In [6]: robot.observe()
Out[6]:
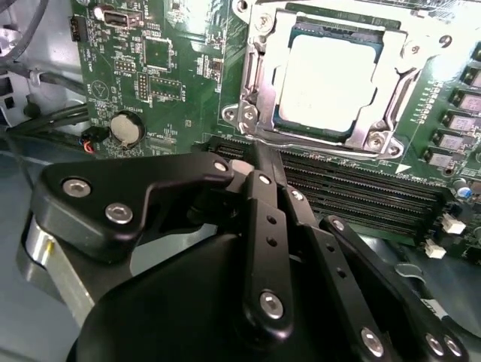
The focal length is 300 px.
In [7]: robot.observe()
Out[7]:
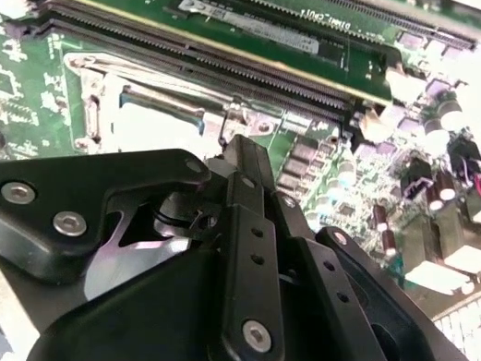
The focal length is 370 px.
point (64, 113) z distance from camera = 193 millimeters
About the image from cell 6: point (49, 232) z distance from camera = 69 millimeters
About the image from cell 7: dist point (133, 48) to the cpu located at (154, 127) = 39 millimeters
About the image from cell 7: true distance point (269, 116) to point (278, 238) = 73 millimeters
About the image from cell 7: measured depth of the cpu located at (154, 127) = 176 millimeters
